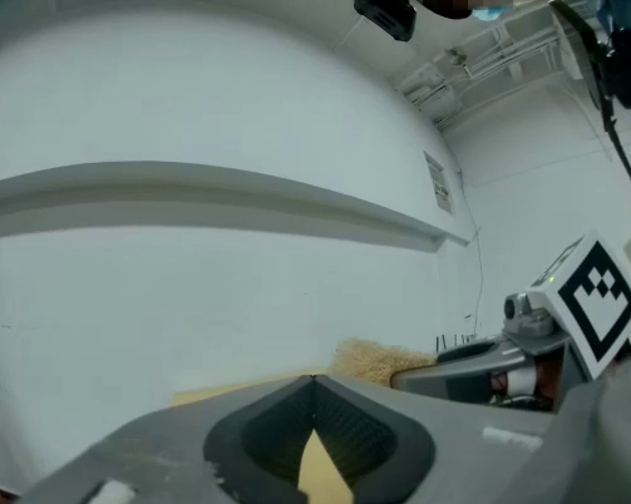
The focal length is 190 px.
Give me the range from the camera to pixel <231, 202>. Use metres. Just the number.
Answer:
0.693
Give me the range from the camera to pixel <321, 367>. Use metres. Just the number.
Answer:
0.752
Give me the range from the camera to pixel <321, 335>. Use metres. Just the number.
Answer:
0.786
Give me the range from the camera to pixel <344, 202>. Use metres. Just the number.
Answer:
0.886
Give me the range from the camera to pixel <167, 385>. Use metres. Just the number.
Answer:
0.438
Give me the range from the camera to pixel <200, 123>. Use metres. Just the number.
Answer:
0.532
